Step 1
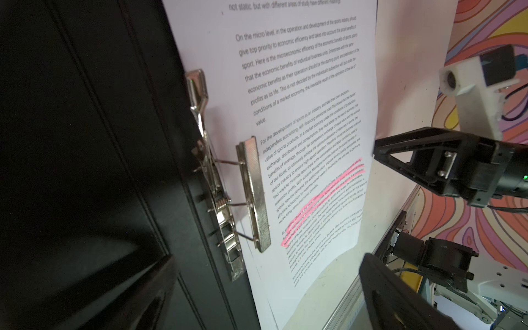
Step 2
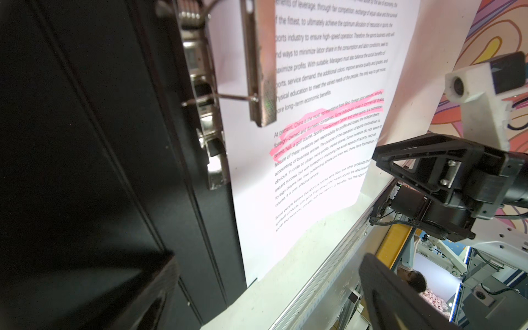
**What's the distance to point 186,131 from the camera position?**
Looks like 3.0 inches.

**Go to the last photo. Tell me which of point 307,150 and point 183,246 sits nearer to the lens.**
Point 183,246.

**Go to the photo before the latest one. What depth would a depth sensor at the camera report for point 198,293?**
Estimated at 4.8 inches.

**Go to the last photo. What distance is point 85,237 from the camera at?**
Looks like 2.6 inches.

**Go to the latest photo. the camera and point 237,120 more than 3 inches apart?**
yes

